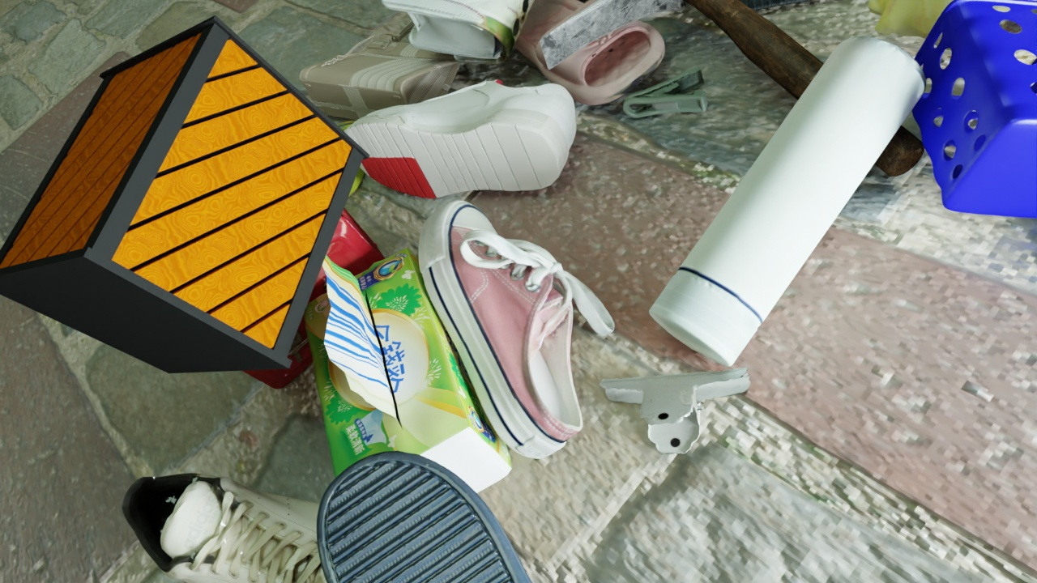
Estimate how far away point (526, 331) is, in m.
0.510
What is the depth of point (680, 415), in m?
0.469
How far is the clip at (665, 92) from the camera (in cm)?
67.0
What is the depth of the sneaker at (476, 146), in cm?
71.7
